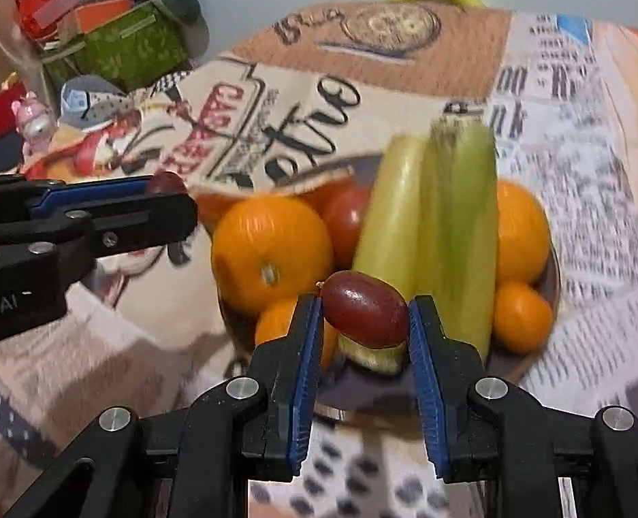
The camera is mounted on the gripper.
depth reading for the point at [93, 246] - 11 cm.
the point at [395, 314] compared to the point at [553, 312], nearer - The point at [395, 314].
point-to-point distance the point at [222, 292]–the point at [93, 246] - 10 cm.
depth of the point at [245, 138] - 39 cm.
